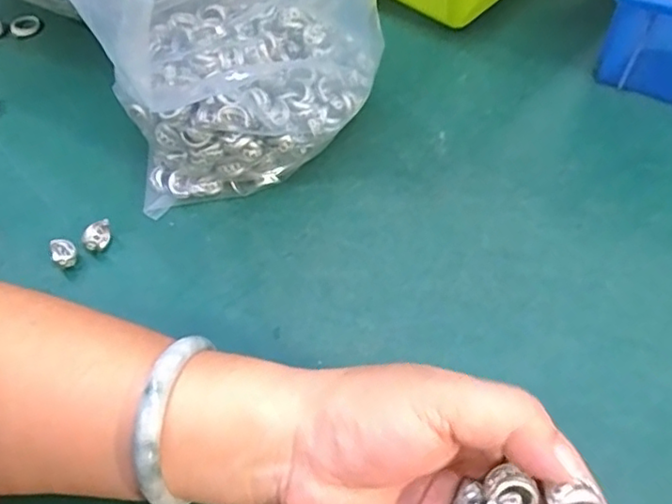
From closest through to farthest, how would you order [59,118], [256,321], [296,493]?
[296,493] → [256,321] → [59,118]

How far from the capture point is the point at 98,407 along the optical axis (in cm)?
22.8

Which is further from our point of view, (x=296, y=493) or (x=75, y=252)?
(x=75, y=252)

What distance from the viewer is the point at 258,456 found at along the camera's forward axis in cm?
22.2

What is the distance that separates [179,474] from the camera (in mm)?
226

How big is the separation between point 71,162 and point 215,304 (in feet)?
0.483

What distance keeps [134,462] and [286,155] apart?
0.643 ft

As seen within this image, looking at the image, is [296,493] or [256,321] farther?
[256,321]

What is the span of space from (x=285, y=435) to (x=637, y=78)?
339 millimetres

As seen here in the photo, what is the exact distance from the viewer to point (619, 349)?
1.051 feet

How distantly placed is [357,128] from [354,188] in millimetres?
49

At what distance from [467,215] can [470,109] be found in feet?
0.294

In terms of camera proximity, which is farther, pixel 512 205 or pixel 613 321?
pixel 512 205

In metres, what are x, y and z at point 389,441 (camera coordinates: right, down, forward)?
(0.017, 0.062, 0.203)

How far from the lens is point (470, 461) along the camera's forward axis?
240mm

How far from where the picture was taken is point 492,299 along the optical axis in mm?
338

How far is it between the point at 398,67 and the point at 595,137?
139 mm

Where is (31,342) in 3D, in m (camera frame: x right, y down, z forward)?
(-0.120, 0.036, 0.238)

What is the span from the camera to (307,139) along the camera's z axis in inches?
13.53

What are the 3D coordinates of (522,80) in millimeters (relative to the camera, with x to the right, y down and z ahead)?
(128, -118, 435)

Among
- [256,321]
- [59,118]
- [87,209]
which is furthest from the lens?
[59,118]

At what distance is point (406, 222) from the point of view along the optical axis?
36.8 cm

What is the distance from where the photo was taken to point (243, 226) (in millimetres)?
366
